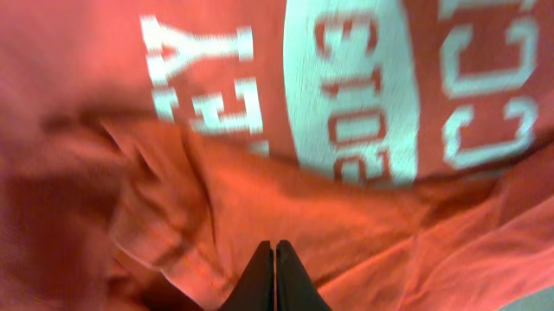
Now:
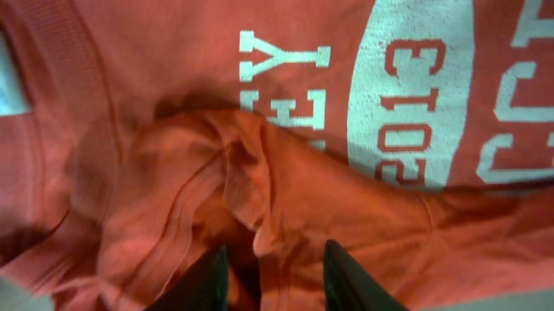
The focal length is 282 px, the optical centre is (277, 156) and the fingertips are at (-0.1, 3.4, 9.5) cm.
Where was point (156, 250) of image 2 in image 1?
out of view
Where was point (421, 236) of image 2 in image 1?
[406, 241]
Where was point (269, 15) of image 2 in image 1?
[173, 1]
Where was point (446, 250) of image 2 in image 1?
[438, 254]
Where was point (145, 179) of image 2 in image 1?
[21, 219]
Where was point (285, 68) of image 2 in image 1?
[204, 62]
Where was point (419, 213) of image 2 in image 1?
[395, 213]
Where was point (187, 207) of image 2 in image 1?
[94, 252]
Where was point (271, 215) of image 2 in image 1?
[213, 249]
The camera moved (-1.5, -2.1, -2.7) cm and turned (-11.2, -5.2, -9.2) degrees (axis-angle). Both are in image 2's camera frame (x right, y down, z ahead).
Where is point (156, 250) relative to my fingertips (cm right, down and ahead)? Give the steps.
Match in image 1: out of view, so can't triangulate
Estimated depth ≈ 13.5 cm
Right of the camera = (x − centre x) × depth ÷ focal length = (156 − 277) × 13.5 ÷ 282 = -5.8 cm
Down from the camera = (y − centre y) × depth ÷ focal length = (250 − 156) × 13.5 ÷ 282 = 4.5 cm
Offset = (right, down, depth) − fingertips = (-5.8, 4.5, 13.5) − (-0.1, 3.4, 9.5) = (-5.7, 1.1, 4.0) cm
Between the fingers? no
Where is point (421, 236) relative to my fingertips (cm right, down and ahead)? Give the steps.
Match in image 1: (406, 241)
Lens distortion: small
With the camera's turn undone = (406, 241) rotated by (11.2, 5.2, 9.2) degrees = (420, 207)
Disparity in y = 207 − 236 = -29 px
Pixels from centre = 207 − 156 = 51 px
Depth = (focal length × move down − pixels from centre × move ahead) ÷ disparity = (282 × (-2.1) − 51 × (-2.7)) ÷ (-29) = (-592.2 − (-137.7)) ÷ (-29) = -454.5 ÷ (-29) = 15.7 cm
Right of the camera = (x − centre x) × depth ÷ focal length = (421 − 277) × 15.7 ÷ 282 = 8.0 cm
Down from the camera = (y − centre y) × depth ÷ focal length = (236 − 156) × 15.7 ÷ 282 = 4.5 cm
Offset = (right, down, depth) − fingertips = (8.0, 4.5, 15.7) − (-0.1, 3.4, 9.5) = (8.1, 1.1, 6.2) cm
Between the fingers? no
